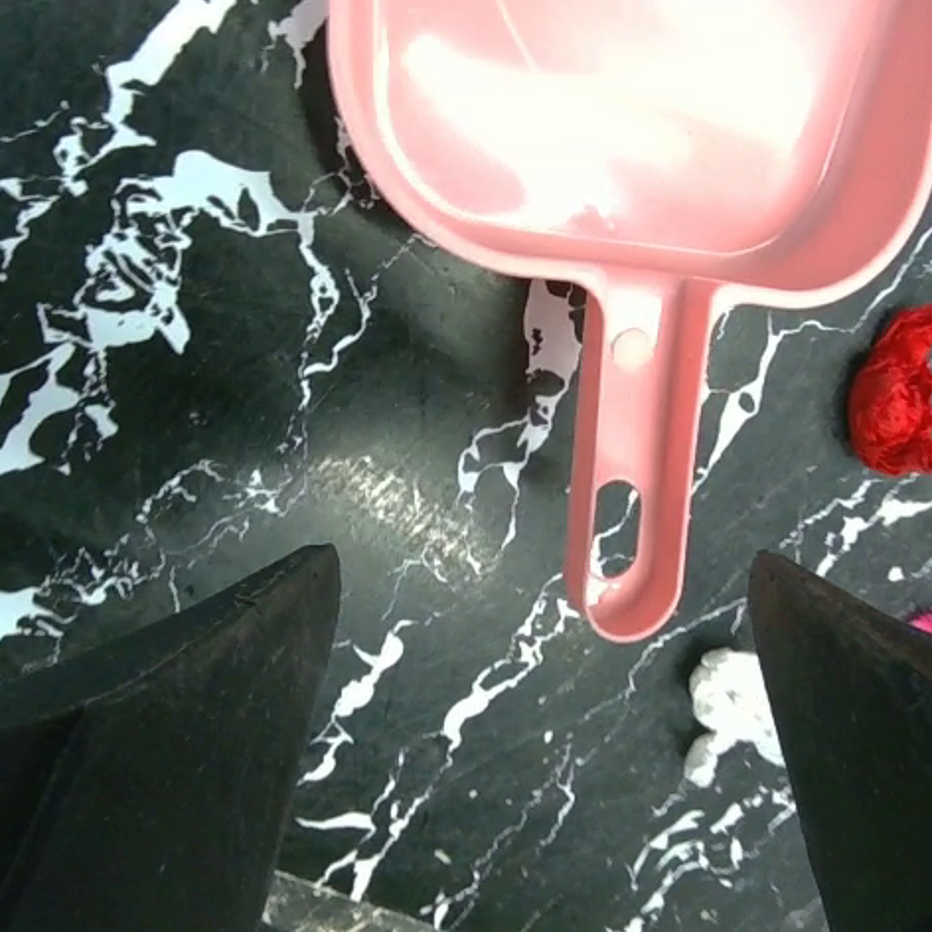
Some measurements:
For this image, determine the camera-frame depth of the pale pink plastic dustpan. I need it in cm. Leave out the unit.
18.9
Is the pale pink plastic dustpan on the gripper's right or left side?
right
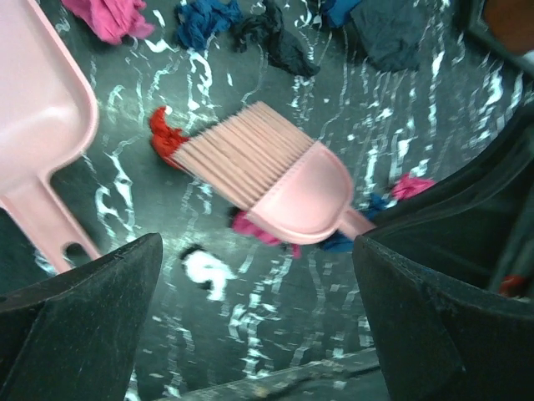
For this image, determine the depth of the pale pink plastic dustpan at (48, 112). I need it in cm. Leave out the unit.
22.4
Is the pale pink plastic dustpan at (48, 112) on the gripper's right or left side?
left
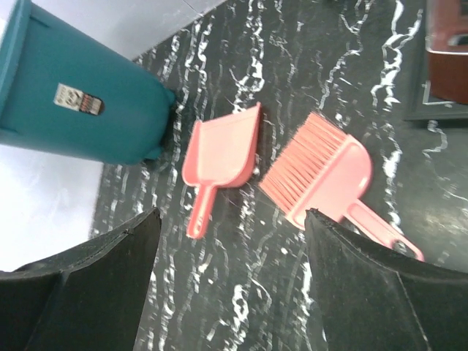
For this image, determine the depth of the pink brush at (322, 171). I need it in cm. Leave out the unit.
32.7
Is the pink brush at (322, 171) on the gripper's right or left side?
right
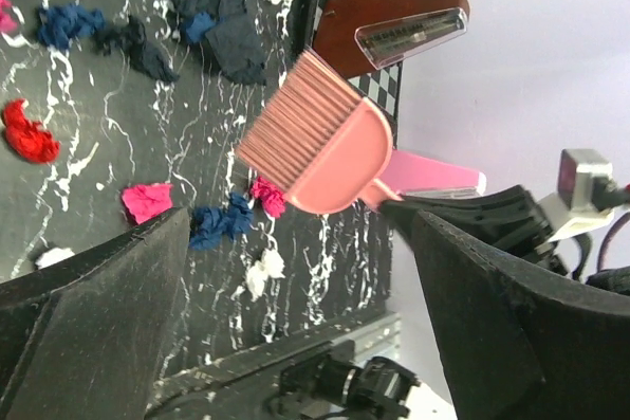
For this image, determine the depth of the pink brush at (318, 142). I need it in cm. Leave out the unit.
34.1
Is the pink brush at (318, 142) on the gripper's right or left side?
right
